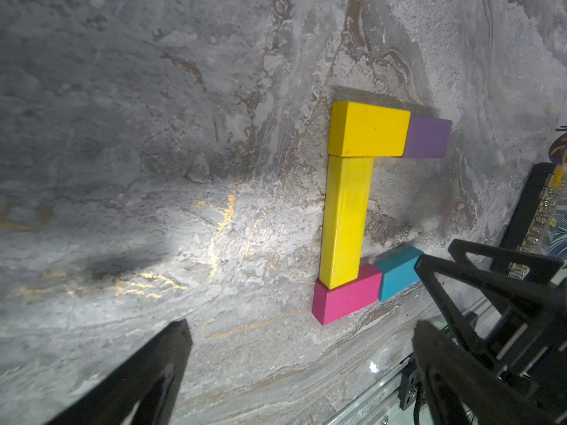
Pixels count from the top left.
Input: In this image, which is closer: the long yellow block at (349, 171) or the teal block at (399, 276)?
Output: long yellow block
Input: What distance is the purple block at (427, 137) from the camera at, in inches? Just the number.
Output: 7.3
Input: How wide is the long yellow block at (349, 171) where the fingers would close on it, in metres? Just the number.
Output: 0.030
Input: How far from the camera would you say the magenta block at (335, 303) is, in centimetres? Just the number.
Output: 17.9
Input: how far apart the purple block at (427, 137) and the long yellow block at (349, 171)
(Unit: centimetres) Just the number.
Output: 8.2
